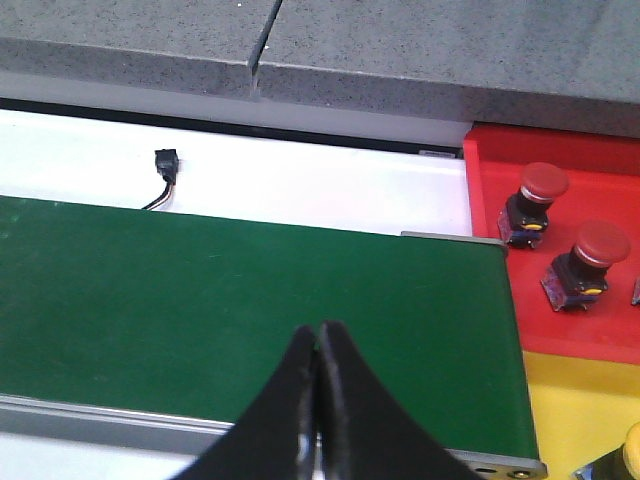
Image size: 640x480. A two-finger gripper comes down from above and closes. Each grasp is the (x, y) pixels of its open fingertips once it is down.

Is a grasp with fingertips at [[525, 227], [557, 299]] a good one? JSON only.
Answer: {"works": false, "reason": "misses"}

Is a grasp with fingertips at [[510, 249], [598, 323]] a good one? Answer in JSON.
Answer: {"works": false, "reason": "misses"}

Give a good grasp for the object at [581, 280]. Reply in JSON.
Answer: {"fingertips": [[551, 242], [624, 285]]}

